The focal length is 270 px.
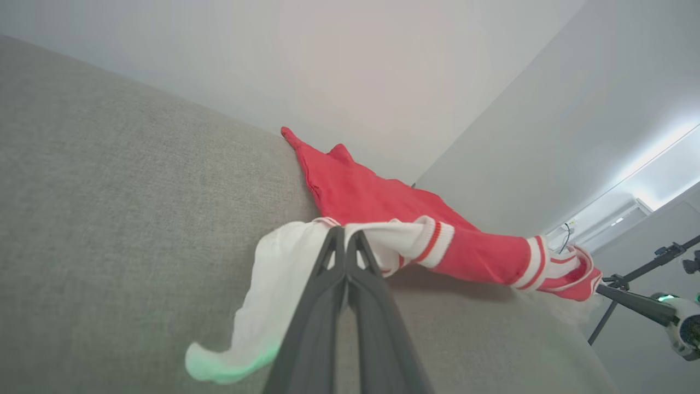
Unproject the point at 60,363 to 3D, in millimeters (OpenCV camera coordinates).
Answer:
(-131, 80, 113)

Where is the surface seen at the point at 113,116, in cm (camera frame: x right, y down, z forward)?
(-20.6, -6.2, 23.0)

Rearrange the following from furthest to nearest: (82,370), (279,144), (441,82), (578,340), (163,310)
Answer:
(441,82) → (578,340) → (279,144) → (163,310) → (82,370)

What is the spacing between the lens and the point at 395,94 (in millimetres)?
584

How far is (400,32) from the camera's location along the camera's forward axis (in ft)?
1.620

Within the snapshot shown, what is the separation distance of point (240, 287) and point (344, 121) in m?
0.480

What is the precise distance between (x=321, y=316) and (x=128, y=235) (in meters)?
0.167

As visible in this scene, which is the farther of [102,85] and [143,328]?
[102,85]

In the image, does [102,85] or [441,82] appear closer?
[102,85]

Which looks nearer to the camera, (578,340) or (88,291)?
(88,291)

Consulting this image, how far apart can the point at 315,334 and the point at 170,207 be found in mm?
183

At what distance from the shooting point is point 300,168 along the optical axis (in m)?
0.325

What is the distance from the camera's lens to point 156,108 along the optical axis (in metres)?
0.269

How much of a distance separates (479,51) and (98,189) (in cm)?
65.4

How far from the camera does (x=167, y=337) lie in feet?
0.464

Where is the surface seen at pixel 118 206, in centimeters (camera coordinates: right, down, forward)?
(-15.3, 1.2, 17.6)

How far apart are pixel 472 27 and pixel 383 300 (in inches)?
24.14

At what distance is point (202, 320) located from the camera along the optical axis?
15.6cm

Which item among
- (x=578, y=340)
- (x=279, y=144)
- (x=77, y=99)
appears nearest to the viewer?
(x=77, y=99)

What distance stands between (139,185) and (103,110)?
0.098 m

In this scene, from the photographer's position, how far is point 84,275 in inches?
5.51

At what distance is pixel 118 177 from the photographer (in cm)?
19.1

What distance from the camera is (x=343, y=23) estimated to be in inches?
18.24
